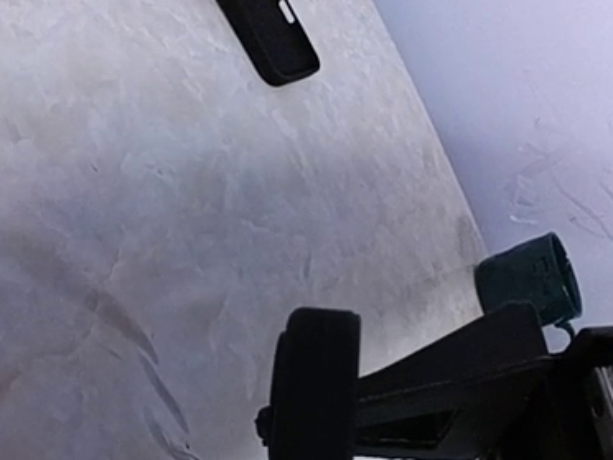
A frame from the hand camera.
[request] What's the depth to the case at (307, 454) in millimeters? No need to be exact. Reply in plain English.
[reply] The image puts the case at (307, 454) at a depth of 86 mm.
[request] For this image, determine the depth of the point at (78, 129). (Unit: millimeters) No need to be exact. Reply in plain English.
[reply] The estimated depth of the point at (78, 129) from the camera is 231 mm.
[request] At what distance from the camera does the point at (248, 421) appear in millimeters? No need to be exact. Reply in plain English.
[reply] In this image, the depth of the point at (248, 421) is roughly 246 mm.
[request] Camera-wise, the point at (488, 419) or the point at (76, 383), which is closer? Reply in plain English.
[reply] Of the point at (488, 419) and the point at (76, 383), nearest the camera position is the point at (488, 419).
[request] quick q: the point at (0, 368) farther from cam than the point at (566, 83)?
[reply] no
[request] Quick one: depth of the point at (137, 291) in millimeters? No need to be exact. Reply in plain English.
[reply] The point at (137, 291) sits 225 mm from the camera.
